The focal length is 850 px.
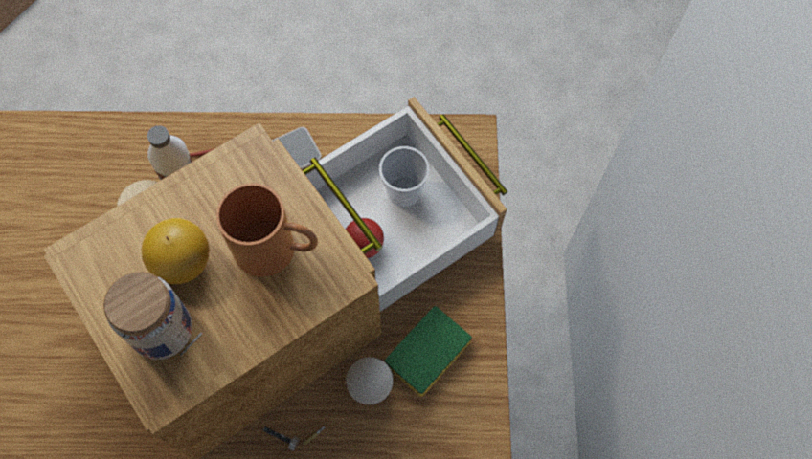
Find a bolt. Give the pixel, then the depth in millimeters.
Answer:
(283, 438), 1213 millimeters

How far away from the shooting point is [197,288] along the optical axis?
3.503 ft

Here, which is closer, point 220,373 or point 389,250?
point 220,373

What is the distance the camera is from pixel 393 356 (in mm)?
1248

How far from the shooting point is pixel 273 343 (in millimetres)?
1041

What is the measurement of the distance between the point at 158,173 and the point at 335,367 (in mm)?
391

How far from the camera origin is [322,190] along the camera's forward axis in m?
1.356

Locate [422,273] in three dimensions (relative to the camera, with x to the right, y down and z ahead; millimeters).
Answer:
(25, 66, 1261)

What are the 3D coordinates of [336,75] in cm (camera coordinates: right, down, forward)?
(-18.3, -40.7, 225.2)

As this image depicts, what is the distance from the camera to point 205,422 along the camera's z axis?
1.090 m

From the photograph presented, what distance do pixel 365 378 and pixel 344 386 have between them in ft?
0.243

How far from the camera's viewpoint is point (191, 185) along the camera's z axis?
1122 mm

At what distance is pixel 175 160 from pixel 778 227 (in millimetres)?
812

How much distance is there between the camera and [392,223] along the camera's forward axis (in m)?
1.336

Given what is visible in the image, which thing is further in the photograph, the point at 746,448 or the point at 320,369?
the point at 320,369

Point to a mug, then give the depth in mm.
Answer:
(257, 222), 1099 mm

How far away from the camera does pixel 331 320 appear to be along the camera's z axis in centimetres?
107.4

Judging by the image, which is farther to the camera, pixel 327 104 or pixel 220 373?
pixel 327 104

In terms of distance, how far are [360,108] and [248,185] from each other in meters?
1.241
